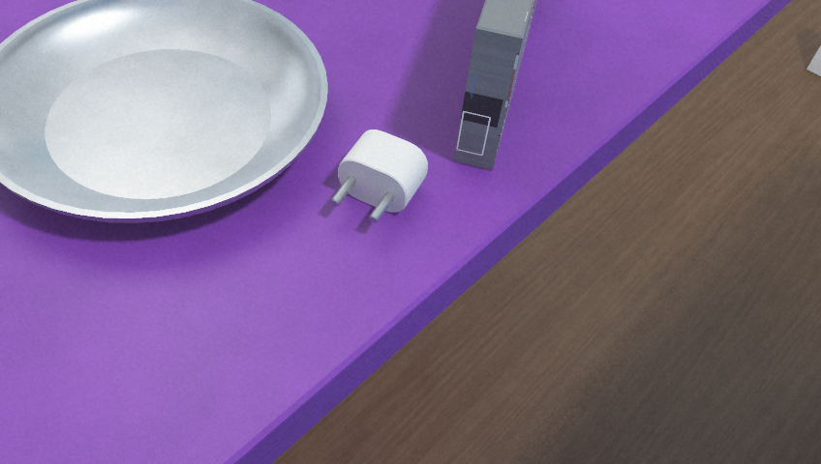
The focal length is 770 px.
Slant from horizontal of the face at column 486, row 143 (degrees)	90
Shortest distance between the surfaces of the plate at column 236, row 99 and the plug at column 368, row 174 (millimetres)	17
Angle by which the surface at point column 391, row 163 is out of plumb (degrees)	87
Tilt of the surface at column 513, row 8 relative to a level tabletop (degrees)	0
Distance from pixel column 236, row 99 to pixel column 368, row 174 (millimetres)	95
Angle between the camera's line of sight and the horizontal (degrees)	51
